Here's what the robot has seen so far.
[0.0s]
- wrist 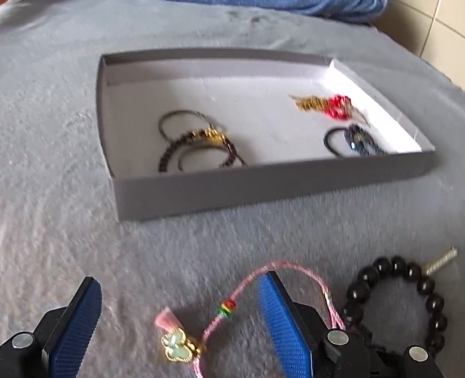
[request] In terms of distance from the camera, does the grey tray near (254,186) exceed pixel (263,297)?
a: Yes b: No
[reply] a
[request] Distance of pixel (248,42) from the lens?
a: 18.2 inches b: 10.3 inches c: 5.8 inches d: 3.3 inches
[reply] a
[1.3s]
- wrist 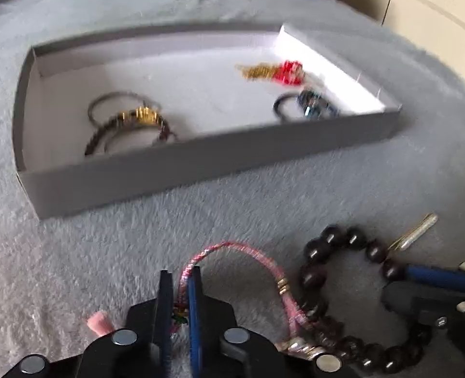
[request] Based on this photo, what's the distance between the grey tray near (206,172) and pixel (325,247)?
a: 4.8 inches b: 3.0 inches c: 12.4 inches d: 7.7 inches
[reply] b
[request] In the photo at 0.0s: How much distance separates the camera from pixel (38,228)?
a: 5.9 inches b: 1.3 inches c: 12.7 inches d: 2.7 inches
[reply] a
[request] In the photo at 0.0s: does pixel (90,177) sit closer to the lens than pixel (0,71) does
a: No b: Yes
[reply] b
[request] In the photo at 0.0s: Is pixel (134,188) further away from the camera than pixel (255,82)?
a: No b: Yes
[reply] a
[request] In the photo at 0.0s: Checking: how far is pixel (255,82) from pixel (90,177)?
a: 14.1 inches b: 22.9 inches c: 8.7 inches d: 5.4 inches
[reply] c
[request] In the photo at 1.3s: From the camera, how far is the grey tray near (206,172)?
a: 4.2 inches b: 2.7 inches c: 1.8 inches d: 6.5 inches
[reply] d
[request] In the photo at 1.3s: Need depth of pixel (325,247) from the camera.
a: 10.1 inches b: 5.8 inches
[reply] b
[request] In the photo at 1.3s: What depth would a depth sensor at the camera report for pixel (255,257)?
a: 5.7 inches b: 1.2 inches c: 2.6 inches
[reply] a
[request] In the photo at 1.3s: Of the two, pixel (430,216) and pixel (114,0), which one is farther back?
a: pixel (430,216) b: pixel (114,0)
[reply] b
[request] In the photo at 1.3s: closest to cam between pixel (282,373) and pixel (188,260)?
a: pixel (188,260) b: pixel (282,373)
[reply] b
